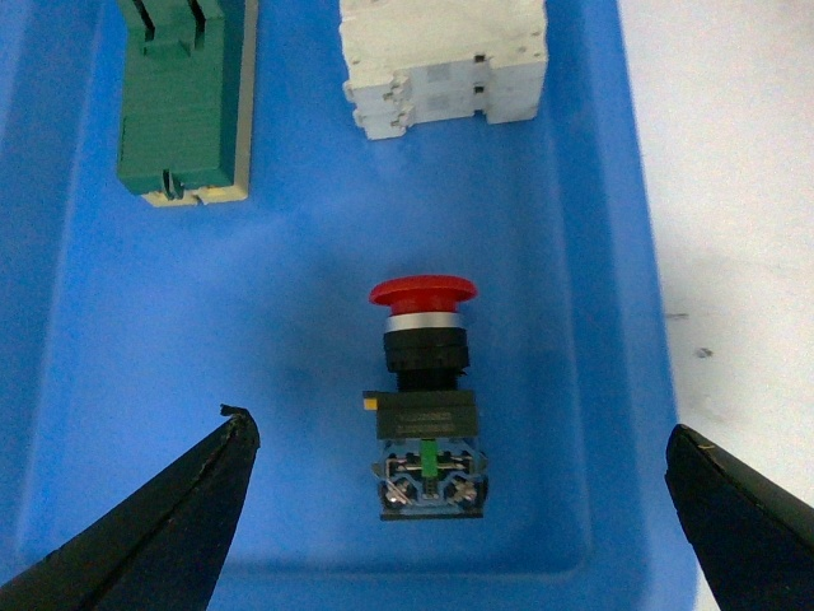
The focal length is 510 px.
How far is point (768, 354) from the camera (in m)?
0.19
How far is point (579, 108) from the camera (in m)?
0.19
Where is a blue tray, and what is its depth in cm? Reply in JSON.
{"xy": [127, 357], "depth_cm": 20.5}
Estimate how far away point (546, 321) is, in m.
0.19
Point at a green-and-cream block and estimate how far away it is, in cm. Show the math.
Location: (185, 101)
Edge pixels: (123, 102), (252, 103)
Apparent size = sqrt((252 - 123)^2 + (103 - 102)^2) = 129 px
True size ≈ 4.9 cm
Distance = focal length * true size / apparent size = 510 * 4.9 / 129 = 19.4 cm
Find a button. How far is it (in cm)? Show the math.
Location: (424, 396)
Edge pixels: (415, 276), (430, 517)
Apparent size = sqrt((430 - 415)^2 + (517 - 276)^2) = 241 px
True size ≈ 7.4 cm
Distance = focal length * true size / apparent size = 510 * 7.4 / 241 = 15.7 cm
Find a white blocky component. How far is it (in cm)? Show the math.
Location: (445, 64)
Edge pixels: (347, 70), (546, 70)
Apparent size = 546 - 347 = 199 px
True size ≈ 7.2 cm
Distance = focal length * true size / apparent size = 510 * 7.2 / 199 = 18.5 cm
